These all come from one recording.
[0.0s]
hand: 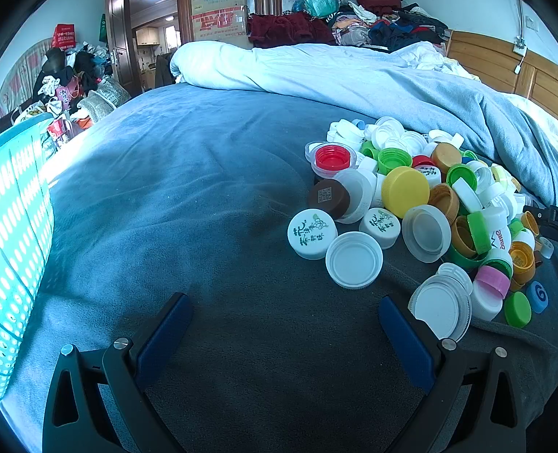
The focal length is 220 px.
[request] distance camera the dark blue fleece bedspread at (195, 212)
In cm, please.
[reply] 16
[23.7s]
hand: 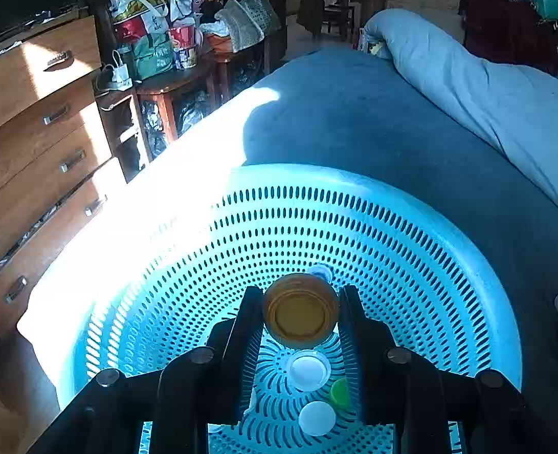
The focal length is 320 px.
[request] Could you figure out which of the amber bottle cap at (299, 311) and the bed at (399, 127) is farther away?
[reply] bed
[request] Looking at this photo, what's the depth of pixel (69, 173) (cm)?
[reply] 86
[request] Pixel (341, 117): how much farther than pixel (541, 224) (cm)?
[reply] 23
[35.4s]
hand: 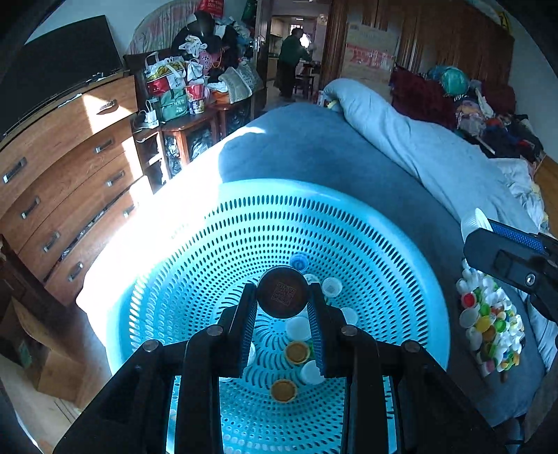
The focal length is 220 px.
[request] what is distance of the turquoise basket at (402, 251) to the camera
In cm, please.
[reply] 23
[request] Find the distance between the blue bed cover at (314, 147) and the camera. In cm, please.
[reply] 65
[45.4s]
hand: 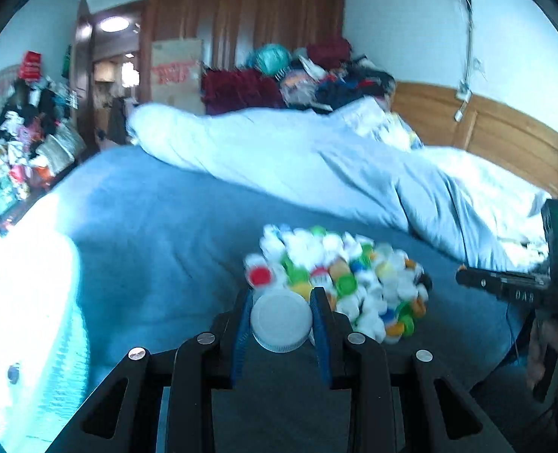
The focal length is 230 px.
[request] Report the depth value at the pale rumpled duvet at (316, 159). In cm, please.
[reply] 68
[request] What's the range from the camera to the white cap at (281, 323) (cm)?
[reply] 10
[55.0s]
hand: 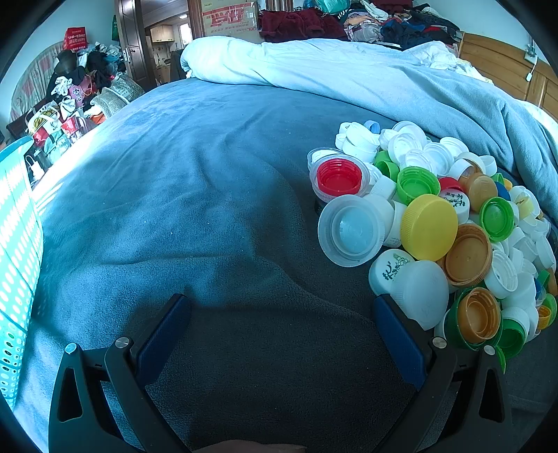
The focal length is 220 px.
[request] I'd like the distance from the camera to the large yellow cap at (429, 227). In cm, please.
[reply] 9
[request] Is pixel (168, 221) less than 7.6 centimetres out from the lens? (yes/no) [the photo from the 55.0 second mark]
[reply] no
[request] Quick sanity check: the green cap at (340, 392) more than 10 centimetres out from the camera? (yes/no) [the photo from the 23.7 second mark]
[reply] yes
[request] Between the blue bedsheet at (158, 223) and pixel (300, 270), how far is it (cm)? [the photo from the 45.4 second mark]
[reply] 33
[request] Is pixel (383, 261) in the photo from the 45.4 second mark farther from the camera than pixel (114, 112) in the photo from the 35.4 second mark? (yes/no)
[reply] no
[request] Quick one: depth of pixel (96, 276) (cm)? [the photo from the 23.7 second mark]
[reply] 22
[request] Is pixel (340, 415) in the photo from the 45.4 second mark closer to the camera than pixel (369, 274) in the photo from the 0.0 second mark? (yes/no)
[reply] no
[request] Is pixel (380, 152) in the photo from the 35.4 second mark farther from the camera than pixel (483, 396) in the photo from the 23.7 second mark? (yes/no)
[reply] yes
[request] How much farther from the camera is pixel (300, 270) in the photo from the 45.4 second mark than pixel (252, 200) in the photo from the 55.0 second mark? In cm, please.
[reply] 16
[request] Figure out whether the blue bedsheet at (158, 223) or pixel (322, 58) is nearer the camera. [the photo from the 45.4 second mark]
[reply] blue bedsheet at (158, 223)
